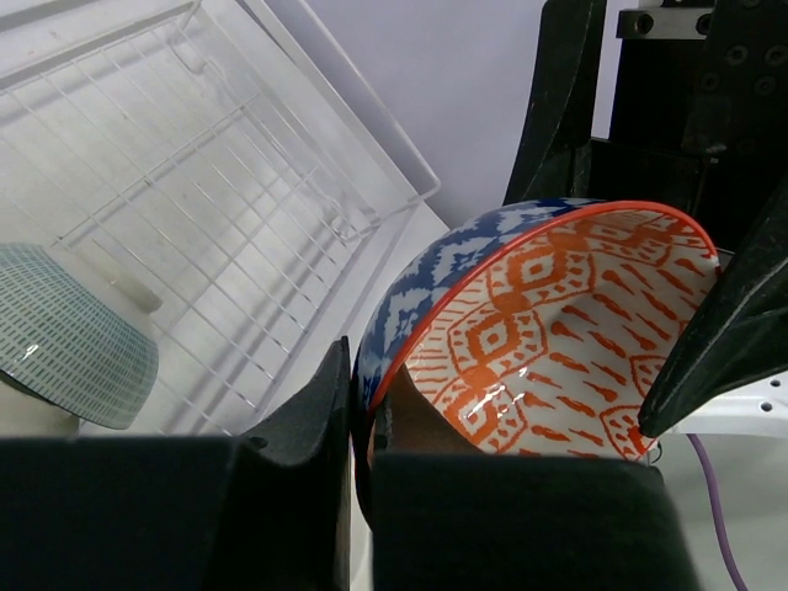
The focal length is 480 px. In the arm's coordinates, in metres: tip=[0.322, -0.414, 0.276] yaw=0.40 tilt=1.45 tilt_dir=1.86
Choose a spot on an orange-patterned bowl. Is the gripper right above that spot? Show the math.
Orange-patterned bowl: at (537, 356)
Spot straight below the gripper: (119, 465)
Gap right in the picture ≈ 0.060 m
Gap up in the picture ≈ 0.011 m
Picture right, in the arm's axes = (cos(yaw), sin(yaw)) = (cos(0.40), sin(0.40)) = (0.921, 0.389)
Picture up, in the arm's axes = (-sin(yaw), cos(yaw)) = (-0.389, 0.921)
Move = gap right × picture right + gap up × picture up = 0.060 × (0.921, 0.389) + 0.011 × (-0.389, 0.921) = (0.051, 0.033) m
Goal = tip + move = (0.322, -0.414) + (0.051, 0.033) = (0.373, -0.381) m
Length of the move = √(0.051² + 0.033²) = 0.061 m
Lined up (within 0.02 m)? 0.061 ≥ 0.02, so no
